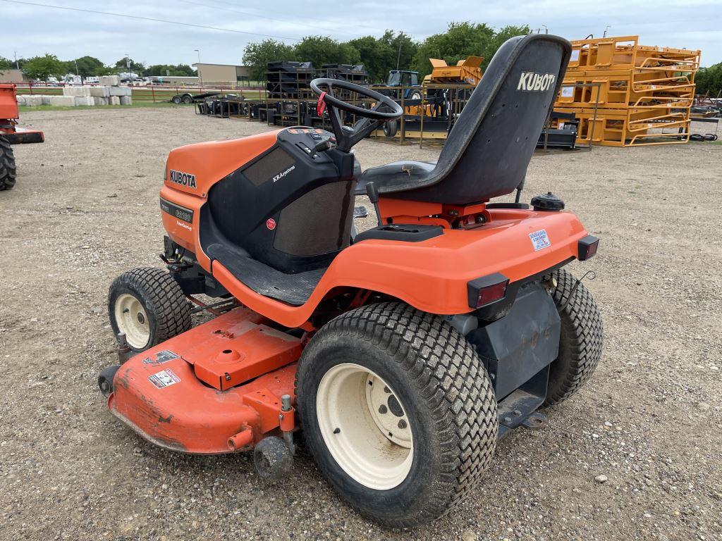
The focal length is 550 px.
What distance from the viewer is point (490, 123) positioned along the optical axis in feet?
6.39

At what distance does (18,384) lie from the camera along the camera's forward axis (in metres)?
3.09

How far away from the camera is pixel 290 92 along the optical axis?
21281 millimetres

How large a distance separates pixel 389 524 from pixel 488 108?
154cm

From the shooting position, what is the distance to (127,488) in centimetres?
231

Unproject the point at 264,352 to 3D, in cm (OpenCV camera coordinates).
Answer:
(-45, 39, 260)

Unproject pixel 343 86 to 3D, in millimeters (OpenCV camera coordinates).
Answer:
(-92, -946, 2840)

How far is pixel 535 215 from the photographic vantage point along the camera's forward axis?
7.98 ft

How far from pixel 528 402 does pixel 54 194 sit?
781 cm

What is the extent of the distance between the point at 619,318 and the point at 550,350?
193cm

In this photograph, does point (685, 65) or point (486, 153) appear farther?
point (685, 65)

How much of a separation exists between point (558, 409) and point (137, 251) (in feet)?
13.9

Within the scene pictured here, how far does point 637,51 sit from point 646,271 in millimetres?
10919

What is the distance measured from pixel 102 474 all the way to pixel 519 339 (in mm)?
1862

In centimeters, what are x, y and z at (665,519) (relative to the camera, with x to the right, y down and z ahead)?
(121, 99, 220)

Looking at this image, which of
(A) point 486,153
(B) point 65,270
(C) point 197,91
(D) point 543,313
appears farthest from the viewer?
(C) point 197,91

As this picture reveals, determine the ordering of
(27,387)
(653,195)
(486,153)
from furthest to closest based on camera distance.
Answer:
(653,195), (27,387), (486,153)

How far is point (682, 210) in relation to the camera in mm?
7469

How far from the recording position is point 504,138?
2.03m

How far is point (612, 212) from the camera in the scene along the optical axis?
734 centimetres

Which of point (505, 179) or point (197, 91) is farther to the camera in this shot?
point (197, 91)

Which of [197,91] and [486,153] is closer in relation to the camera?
[486,153]

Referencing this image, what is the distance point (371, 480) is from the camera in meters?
2.13
